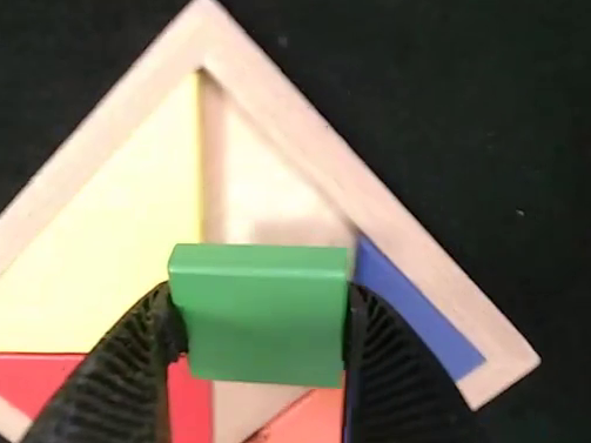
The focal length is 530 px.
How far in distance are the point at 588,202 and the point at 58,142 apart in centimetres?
12.9

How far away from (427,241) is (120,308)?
0.262 ft

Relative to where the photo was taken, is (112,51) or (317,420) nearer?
(112,51)

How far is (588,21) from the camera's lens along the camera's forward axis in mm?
118

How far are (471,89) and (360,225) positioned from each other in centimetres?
4.0

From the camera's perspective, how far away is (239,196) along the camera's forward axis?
12.8cm

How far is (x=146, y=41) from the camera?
0.391ft

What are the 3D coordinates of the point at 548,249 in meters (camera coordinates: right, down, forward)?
(0.064, 0.007, 0.135)

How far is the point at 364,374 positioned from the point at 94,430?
0.155 feet

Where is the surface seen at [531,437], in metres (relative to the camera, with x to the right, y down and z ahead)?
(0.069, 0.063, 0.153)

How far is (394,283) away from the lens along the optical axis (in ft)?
0.440

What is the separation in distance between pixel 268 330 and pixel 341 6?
73 mm

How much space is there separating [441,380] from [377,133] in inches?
2.30

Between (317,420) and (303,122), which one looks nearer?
(303,122)

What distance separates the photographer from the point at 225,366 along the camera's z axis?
127 mm

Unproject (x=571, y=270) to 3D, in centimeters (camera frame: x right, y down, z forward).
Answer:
(7.1, 1.3, 13.6)

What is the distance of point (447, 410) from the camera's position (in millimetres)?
89

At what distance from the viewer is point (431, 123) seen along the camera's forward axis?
125 mm

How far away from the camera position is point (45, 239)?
0.131m

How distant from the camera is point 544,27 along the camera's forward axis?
4.65 inches
